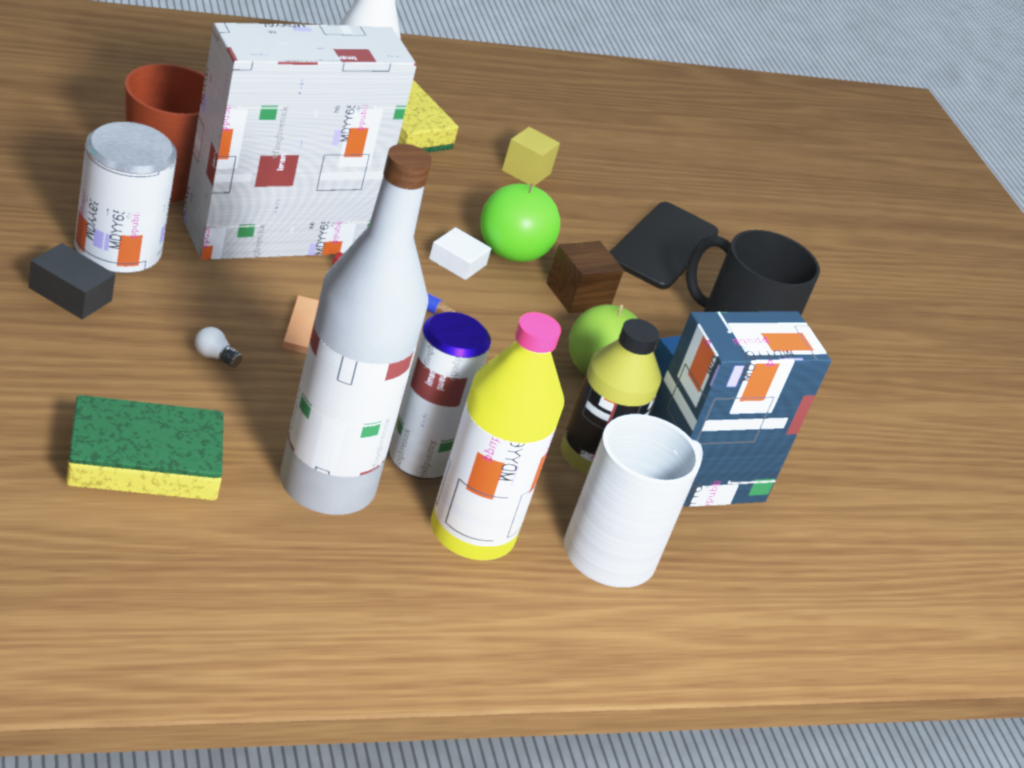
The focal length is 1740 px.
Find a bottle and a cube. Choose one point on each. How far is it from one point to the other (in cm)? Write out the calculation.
Bottle: pixel (500, 445), depth ≈ 125.0 cm
Cube: pixel (584, 276), depth ≈ 157.6 cm
Offset across the image ≈ 16.0 cm
Depth offset = 157.6 - 125.0 = 32.6 cm
Straight-line distance = sqrt(offset across the image^2 + depth offset^2) = sqrt(16.0^2 + 32.6^2) = 36.3 cm
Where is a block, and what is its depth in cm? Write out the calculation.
Location: (460, 253)
Edge pixels: (437, 240), (482, 266)
Size in pixels = sqrt((482 - 437)^2 + (266 - 240)^2) = 52 px
True size ≈ 4.8 cm
Distance from the camera = focal length * true size / size in pixels = 1740 * 4.8 / 52 = 160.6 cm
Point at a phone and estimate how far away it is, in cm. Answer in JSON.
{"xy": [661, 244], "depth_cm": 171.6}
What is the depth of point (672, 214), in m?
1.76
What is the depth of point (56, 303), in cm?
142.8
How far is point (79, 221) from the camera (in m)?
1.47
